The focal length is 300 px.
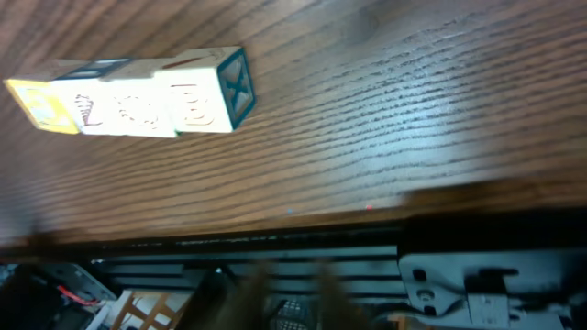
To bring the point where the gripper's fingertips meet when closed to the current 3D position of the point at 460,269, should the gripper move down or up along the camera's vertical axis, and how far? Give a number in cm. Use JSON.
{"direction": "down", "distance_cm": 2.3}

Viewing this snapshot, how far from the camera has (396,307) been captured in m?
0.195

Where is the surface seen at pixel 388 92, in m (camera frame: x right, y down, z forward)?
(0.043, -0.032, 0.131)

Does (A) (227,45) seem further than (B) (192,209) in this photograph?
No

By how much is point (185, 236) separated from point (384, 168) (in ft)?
0.593

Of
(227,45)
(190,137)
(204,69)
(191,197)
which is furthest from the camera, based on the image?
(191,197)

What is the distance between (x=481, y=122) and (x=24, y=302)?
0.433 m

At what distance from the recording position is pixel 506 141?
5.12 inches

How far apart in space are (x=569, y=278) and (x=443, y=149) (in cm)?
6.8

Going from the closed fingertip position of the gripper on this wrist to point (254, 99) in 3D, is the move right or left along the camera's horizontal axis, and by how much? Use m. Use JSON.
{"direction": "left", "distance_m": 0.018}

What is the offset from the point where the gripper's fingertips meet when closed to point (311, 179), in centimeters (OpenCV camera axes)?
(1.2, -2.6, 8.0)

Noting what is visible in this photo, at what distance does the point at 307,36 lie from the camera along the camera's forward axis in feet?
0.414

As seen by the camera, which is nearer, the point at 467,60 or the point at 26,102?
the point at 467,60

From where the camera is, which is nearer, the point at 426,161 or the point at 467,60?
the point at 467,60

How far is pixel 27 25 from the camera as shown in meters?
0.162

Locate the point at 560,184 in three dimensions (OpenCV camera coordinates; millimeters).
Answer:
(124, 10, 135)

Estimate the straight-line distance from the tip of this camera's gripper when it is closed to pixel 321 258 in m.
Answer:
0.099

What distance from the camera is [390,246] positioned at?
16.6 cm

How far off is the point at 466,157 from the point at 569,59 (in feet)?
0.168

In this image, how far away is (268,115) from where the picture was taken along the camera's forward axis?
0.156m

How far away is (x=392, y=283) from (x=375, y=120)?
10.9 centimetres

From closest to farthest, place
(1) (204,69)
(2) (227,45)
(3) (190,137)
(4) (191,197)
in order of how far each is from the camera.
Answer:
(1) (204,69)
(2) (227,45)
(3) (190,137)
(4) (191,197)

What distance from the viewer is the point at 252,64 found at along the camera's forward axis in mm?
141

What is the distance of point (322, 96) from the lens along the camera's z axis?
0.141 meters

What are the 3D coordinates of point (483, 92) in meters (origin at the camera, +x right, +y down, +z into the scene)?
(0.079, -0.029, 0.121)

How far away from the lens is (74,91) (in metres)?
0.140

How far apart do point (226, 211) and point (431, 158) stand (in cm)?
14.1
